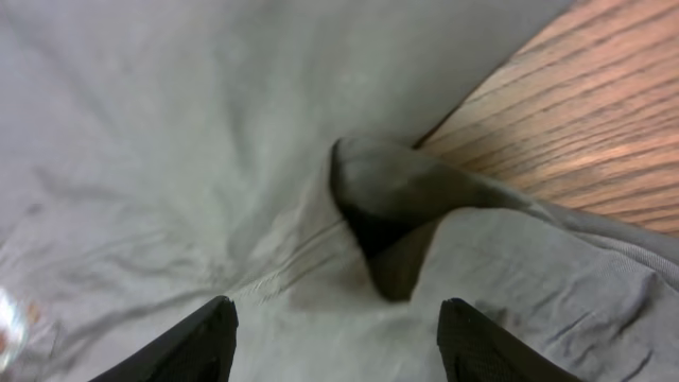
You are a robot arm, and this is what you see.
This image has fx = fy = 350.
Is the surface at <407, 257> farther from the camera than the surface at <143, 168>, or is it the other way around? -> The surface at <143, 168> is deeper.
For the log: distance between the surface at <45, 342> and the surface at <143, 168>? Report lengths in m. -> I get 0.194 m.
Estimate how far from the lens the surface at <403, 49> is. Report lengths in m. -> Around 0.169 m.
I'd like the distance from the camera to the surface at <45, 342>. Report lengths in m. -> Approximately 0.286 m.
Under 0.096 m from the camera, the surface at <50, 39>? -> no
